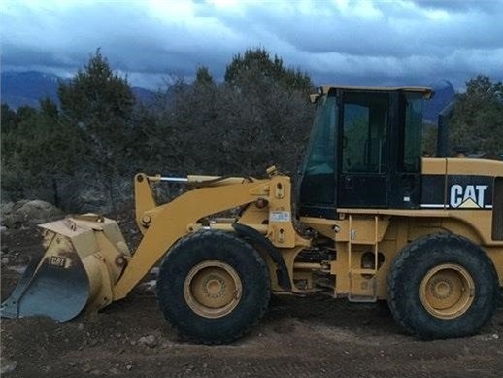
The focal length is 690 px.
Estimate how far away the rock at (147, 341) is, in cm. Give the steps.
Edges: (138, 341), (157, 341)
Real size ≈ 19.6 cm
Size in the image = 157 - 138 = 19 px
Distance from the camera = focal length × real size / size in the image = 690 × 19.6 / 19 = 711.8 cm
